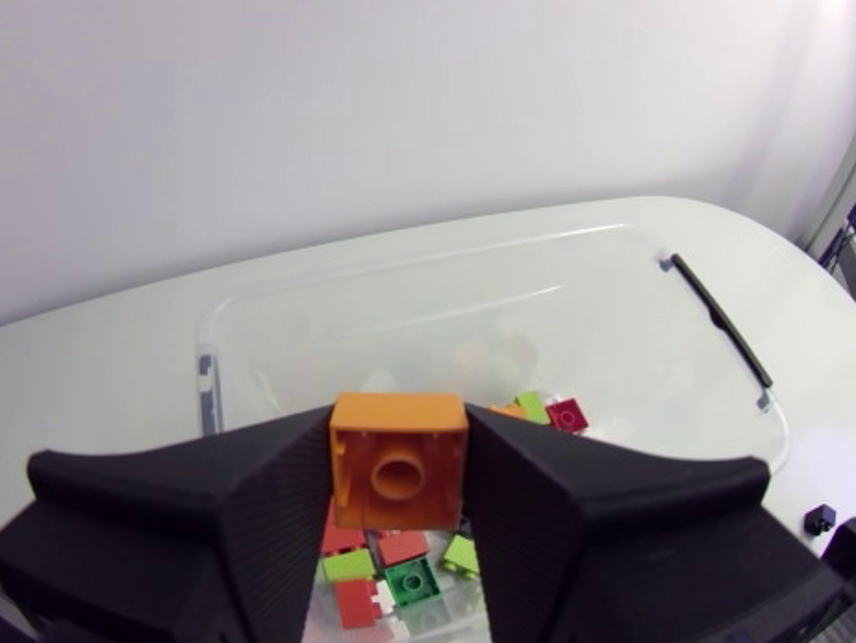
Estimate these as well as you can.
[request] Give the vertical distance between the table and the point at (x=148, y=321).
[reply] ~0 mm
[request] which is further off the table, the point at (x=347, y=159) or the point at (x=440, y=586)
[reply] The point at (x=347, y=159)
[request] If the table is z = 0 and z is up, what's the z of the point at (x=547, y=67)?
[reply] ~200 mm
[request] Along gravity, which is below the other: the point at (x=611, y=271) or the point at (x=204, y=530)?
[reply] The point at (x=611, y=271)
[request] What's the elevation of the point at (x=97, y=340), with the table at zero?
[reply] ~0 mm
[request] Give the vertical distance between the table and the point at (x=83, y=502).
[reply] ~281 mm
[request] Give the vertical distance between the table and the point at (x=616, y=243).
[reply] ~167 mm
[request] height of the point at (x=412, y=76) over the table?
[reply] ~189 mm
